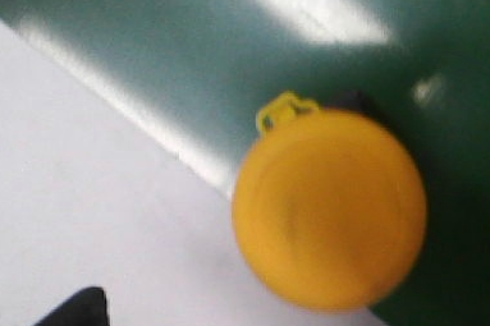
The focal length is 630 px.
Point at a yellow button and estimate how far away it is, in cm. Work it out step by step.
Location: (328, 197)
Opposite edges: (329, 110), (329, 310)
Apparent size = 310 - 110 = 200 px
True size ≈ 3.7 cm
Distance from the camera = focal length · true size / apparent size = 630 · 3.7 / 200 = 11.7 cm
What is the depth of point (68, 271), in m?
0.280
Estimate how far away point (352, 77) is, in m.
0.188
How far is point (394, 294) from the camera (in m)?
0.196
